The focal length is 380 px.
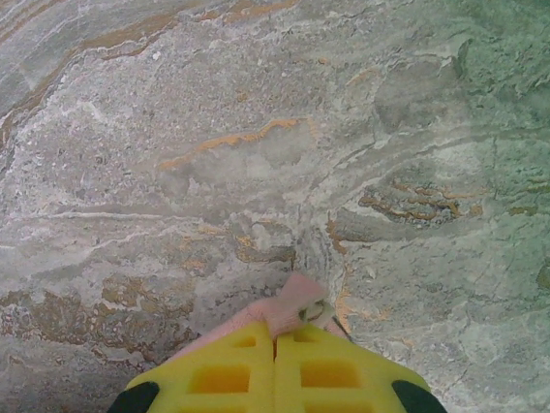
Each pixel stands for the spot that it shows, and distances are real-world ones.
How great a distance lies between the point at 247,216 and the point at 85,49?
0.336 feet

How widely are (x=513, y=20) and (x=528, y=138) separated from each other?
0.122ft

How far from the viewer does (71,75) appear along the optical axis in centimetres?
16.6

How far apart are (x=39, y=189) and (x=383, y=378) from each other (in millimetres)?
181

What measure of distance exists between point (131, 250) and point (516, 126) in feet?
0.523

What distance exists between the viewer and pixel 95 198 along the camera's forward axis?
17.3 centimetres

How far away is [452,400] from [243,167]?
0.389 ft

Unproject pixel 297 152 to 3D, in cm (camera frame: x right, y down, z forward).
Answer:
(0.9, -2.0, 14.3)

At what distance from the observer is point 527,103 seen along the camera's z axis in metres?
0.120

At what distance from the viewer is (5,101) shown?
17.9 cm

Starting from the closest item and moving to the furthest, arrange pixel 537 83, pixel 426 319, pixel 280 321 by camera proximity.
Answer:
pixel 280 321, pixel 537 83, pixel 426 319

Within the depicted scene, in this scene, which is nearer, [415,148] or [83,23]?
[415,148]

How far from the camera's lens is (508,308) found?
0.132 meters

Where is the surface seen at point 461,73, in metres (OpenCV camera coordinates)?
(0.062, -0.044, 0.124)

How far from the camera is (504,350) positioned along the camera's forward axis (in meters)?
0.134

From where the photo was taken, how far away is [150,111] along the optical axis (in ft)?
0.517

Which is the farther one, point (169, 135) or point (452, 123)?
point (169, 135)

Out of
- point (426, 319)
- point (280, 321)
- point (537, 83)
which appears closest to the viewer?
point (280, 321)

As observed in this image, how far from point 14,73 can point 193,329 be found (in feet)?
0.481

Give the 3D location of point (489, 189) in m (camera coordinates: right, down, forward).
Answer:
(0.072, -0.006, 0.127)

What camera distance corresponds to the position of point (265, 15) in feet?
0.452

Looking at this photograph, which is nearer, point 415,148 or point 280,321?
point 280,321

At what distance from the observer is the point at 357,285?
0.145 meters
